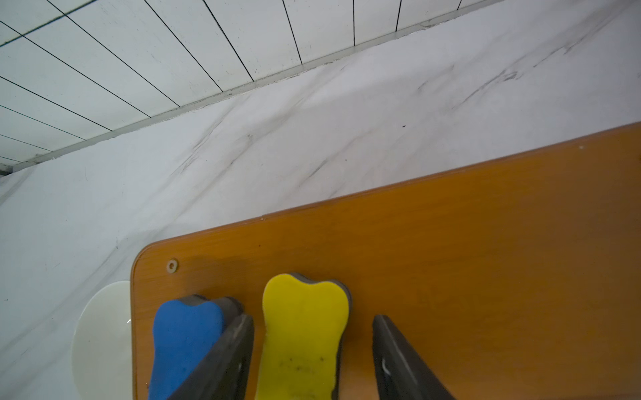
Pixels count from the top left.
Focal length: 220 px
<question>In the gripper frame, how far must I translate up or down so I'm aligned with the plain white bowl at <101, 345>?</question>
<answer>Down: 15.8 centimetres.</answer>
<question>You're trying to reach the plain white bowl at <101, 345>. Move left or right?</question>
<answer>Left.</answer>
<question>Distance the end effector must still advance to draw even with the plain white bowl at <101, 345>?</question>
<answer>9.1 centimetres.</answer>
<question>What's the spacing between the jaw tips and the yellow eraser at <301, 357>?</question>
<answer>1.4 centimetres.</answer>
